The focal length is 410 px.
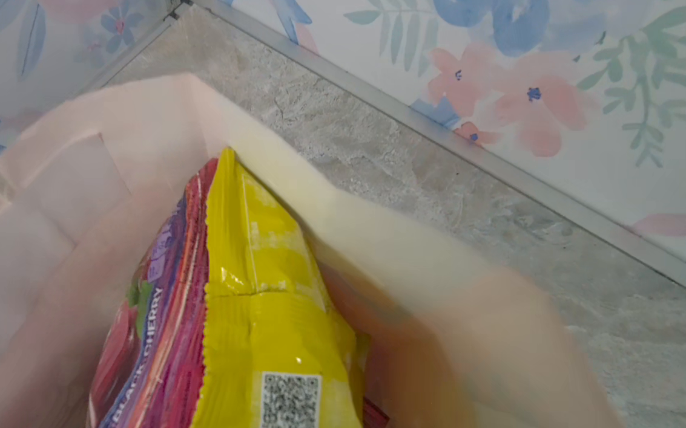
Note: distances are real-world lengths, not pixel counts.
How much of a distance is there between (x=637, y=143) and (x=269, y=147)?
397 millimetres

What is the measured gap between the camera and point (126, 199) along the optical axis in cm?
14.2

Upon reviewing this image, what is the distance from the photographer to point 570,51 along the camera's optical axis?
1.349 ft

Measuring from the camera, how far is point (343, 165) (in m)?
0.453

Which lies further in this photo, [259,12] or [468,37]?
[259,12]

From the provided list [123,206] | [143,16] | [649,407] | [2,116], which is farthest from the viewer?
[143,16]

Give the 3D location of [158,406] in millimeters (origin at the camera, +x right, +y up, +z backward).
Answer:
(-47, -47, -93)

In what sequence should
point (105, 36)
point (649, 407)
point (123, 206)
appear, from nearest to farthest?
point (123, 206) → point (649, 407) → point (105, 36)

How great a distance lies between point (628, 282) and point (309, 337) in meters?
0.409

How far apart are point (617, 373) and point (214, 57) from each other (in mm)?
494

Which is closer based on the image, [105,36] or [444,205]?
[444,205]

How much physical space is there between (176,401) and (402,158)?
0.398 m

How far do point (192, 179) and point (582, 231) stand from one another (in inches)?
16.23

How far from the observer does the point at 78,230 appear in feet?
0.436

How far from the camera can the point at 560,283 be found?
0.426 m

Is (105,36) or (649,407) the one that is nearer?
(649,407)

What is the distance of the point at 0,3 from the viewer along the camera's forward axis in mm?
376

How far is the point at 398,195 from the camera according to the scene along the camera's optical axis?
0.444 m

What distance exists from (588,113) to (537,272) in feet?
0.438

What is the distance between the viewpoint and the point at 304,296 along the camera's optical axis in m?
0.120

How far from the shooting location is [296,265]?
124 millimetres

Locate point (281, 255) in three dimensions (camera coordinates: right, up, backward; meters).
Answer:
(-0.019, -0.012, -0.122)

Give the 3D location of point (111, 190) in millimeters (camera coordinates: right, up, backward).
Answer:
(-85, 9, -135)
